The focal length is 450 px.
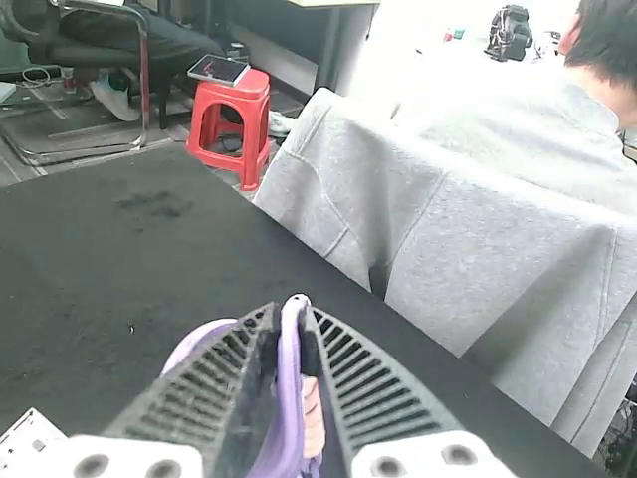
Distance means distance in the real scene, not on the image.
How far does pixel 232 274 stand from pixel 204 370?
17.87 inches

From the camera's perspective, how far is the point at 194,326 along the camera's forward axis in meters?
0.483

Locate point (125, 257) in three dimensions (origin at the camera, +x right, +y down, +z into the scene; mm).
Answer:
(-221, 27, 537)

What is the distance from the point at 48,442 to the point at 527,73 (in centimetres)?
64.8

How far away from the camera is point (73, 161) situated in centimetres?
179.0

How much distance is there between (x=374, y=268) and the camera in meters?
0.619

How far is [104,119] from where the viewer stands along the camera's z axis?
2.074 m

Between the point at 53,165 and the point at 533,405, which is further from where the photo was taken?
the point at 53,165

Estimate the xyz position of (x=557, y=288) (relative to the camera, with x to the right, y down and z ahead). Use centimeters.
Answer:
(29.2, 6.4, 53.9)

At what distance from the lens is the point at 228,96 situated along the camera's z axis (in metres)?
1.721

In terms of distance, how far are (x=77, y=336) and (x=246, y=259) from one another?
8.07 inches

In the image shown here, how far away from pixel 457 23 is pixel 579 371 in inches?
75.97

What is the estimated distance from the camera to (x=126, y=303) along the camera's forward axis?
1.605 ft

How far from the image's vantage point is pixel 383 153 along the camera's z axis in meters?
0.536

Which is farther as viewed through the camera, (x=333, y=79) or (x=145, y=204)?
(x=333, y=79)

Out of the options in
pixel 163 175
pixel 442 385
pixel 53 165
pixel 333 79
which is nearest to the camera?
pixel 442 385

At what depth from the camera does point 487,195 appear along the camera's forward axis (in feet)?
1.635

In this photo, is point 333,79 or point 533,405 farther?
point 333,79

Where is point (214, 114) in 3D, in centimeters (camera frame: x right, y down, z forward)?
(-41.7, -51.5, 193.4)

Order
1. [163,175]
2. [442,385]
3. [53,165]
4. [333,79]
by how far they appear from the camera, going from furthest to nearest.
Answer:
[333,79] > [53,165] > [163,175] > [442,385]

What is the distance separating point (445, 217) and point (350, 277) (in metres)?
0.151

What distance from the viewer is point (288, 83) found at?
2.710 metres

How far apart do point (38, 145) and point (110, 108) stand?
15.59 inches
